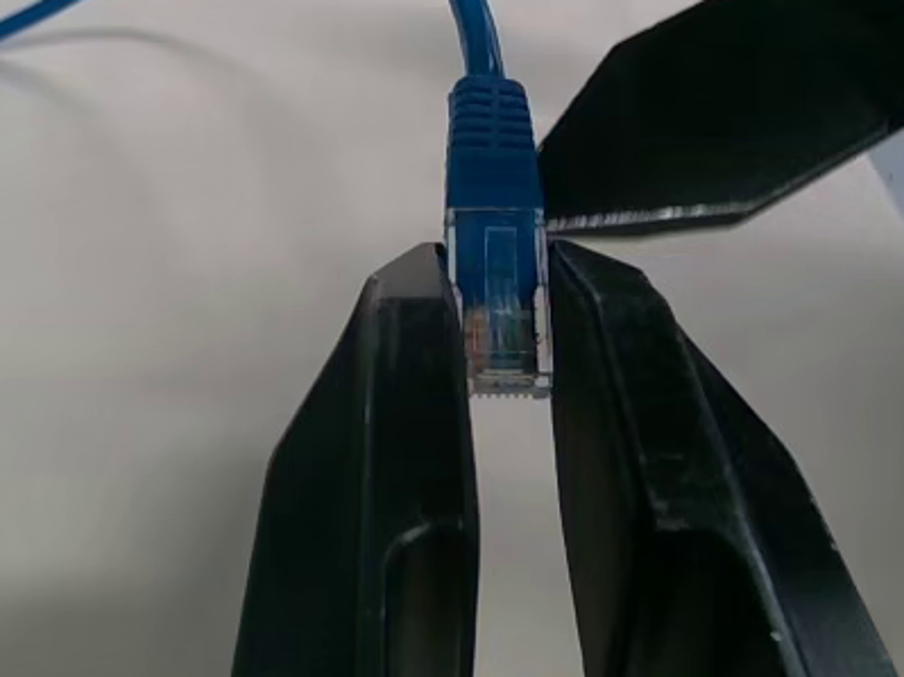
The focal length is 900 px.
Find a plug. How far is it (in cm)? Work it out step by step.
Position in the image: (495, 189)
Edge pixels: (447, 238), (544, 233)
Span in pixels = √((544 − 447)² + (238 − 233)²) = 97 px
True span ≈ 1.1 cm
Distance = focal length × true span / span in pixels = 900 × 1.1 / 97 = 10.2 cm
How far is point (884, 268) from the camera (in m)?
0.208
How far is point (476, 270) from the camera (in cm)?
9.6
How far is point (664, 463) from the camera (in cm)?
6.5
